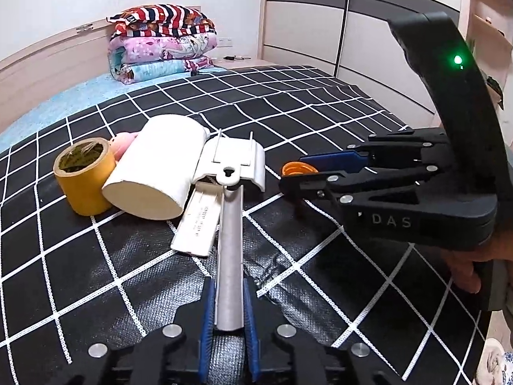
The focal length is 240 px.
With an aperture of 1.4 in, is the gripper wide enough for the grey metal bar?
Yes
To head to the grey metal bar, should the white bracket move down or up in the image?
Down
